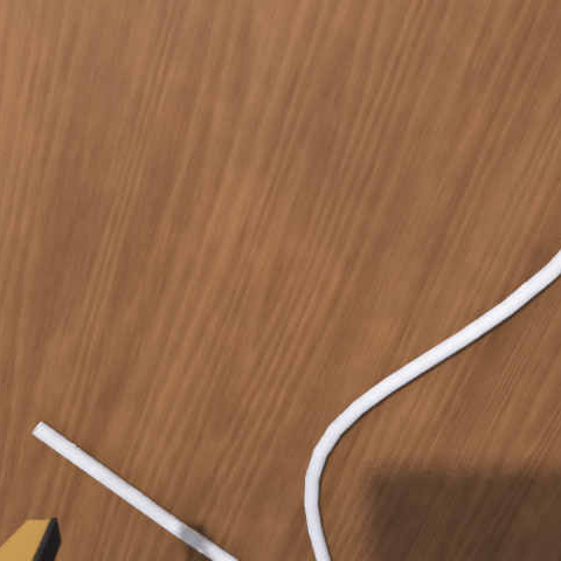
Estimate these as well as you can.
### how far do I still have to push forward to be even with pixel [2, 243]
It's 5.7 cm.

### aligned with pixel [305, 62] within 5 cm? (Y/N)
N

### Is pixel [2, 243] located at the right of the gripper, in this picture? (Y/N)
N

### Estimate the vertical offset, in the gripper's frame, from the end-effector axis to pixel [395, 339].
0.4 cm up relative to the gripper axis.

